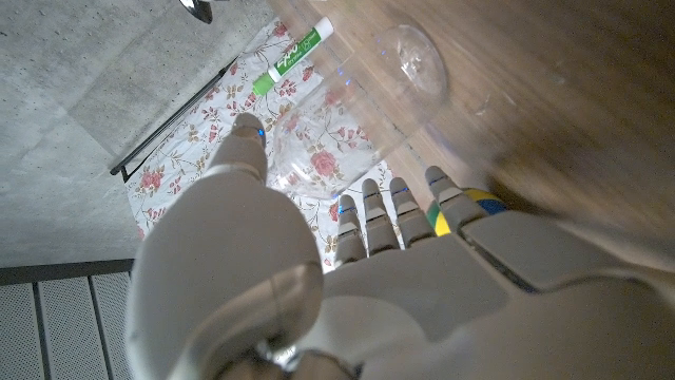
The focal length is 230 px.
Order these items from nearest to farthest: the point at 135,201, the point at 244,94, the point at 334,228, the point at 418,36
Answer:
the point at 418,36 < the point at 334,228 < the point at 244,94 < the point at 135,201

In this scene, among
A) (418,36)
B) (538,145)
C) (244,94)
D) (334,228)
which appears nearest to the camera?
(538,145)

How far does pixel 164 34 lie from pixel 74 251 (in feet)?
3.807

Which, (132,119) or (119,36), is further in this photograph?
(132,119)

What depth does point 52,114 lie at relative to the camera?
71.5 centimetres

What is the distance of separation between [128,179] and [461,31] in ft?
3.821

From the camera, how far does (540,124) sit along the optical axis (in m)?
0.101

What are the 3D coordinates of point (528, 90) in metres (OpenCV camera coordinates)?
(0.080, -0.040, 0.096)

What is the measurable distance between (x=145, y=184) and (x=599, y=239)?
1.123 m

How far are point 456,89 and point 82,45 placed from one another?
0.952 m

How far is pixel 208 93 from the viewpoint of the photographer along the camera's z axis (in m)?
0.828

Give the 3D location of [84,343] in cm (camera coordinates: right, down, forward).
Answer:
(-114.9, 62.8, 109.2)

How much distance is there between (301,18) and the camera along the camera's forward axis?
0.425m

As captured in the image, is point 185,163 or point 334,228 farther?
point 185,163

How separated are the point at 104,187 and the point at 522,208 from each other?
1.379 m

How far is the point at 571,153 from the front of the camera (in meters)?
0.096

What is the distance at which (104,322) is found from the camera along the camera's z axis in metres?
1.194

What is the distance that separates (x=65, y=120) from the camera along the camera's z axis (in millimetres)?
743

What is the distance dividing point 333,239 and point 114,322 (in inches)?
54.62

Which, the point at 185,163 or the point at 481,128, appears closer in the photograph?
the point at 481,128

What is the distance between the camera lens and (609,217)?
0.099m

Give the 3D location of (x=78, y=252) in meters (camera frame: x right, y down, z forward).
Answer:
(-1.300, 0.266, 1.203)

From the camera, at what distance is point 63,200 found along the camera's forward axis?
0.943 m
